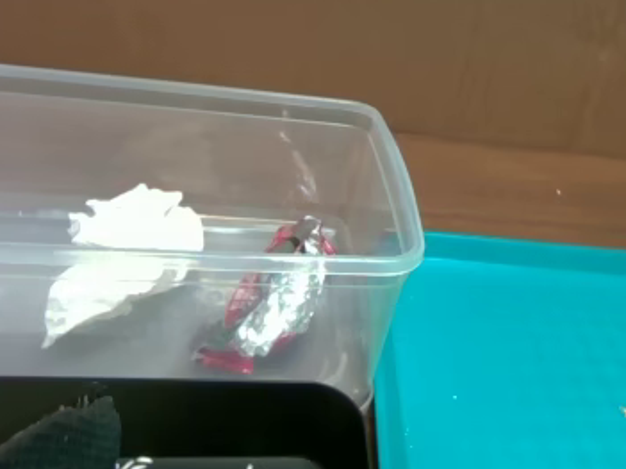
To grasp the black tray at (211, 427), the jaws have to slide left.
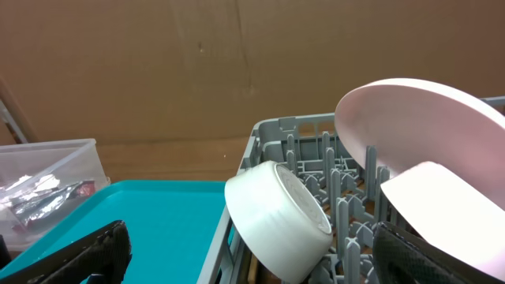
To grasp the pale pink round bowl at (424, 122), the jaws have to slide right.
